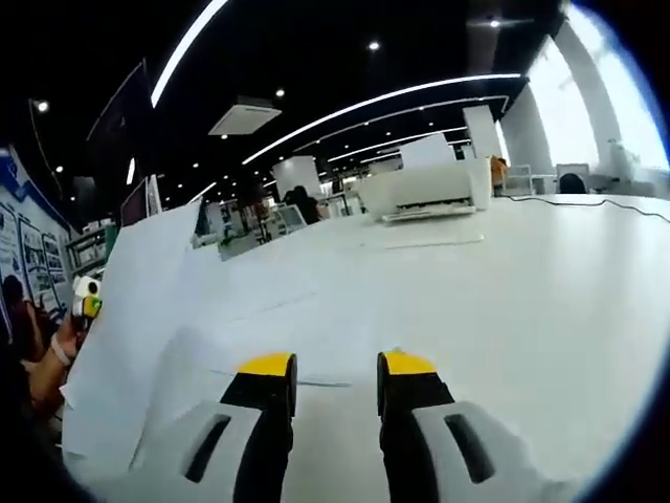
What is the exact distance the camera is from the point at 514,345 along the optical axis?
0.100m

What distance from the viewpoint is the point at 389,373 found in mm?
82

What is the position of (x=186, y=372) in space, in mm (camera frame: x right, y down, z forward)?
(-137, 108, 148)

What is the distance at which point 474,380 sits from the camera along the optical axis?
3.58 inches

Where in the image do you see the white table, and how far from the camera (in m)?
[503, 314], 0.132 m

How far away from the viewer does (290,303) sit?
261 mm

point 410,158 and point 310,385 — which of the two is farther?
point 410,158

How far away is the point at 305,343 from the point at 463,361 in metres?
0.124

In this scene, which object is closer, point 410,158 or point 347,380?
point 347,380

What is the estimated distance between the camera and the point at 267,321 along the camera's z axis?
0.225 metres

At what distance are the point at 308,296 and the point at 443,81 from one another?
424.9cm

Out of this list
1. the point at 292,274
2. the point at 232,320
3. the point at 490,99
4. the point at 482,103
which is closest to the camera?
the point at 232,320

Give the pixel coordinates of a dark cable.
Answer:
(599, 203)

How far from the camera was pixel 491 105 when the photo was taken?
3.465 metres

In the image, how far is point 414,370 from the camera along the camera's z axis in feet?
0.268

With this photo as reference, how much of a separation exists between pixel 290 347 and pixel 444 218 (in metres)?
0.520

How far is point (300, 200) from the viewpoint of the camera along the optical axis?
313.7 centimetres

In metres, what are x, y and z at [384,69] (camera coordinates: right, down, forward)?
(0.787, -2.974, 2.546)

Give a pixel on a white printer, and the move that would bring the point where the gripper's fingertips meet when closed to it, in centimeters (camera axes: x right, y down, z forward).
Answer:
[429, 191], offset (27.2, -24.8, 47.7)

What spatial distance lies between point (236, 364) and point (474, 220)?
0.524 meters
